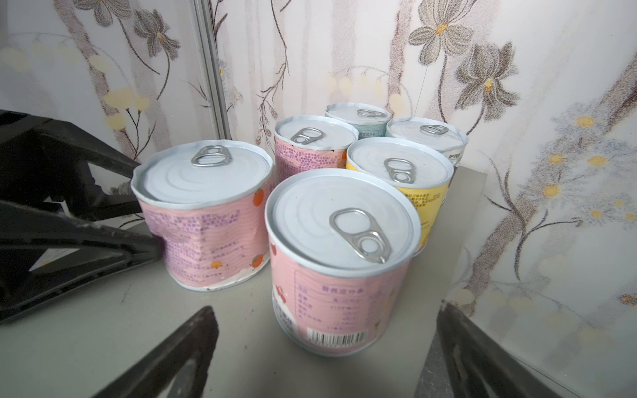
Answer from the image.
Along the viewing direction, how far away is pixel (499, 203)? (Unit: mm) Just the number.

398

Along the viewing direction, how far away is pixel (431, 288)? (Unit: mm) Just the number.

152

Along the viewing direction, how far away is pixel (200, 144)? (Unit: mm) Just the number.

157

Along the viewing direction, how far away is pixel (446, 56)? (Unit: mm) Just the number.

363

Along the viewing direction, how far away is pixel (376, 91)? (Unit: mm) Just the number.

449

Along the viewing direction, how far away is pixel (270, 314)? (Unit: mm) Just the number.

130

